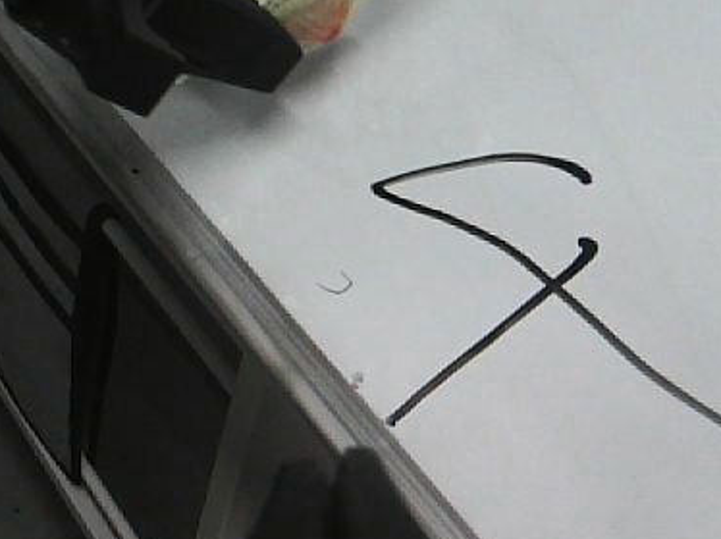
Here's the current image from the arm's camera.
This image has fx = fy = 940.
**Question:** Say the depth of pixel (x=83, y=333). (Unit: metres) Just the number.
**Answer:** 0.614

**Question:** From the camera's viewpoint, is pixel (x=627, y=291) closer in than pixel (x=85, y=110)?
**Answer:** yep

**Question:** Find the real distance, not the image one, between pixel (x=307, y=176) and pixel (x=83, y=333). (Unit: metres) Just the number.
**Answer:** 0.307

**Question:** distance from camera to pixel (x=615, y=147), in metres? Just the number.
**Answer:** 0.324

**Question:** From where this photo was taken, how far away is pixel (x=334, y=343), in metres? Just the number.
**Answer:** 0.339

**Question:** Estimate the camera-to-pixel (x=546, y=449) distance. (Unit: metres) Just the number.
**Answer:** 0.303

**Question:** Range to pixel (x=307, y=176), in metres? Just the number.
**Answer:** 0.365

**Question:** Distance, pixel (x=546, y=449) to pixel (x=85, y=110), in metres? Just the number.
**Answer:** 0.245

